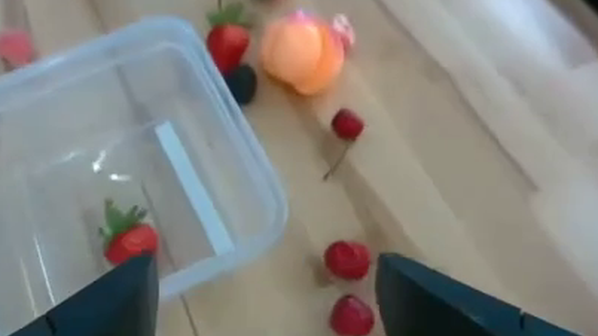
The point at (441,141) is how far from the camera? It's 36 centimeters away.
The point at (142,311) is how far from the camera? It's 9 centimeters away.
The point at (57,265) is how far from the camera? It's 29 centimeters away.
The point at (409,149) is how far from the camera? It's 36 centimeters away.
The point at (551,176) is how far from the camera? It's 35 centimeters away.
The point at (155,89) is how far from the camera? It's 35 centimeters away.
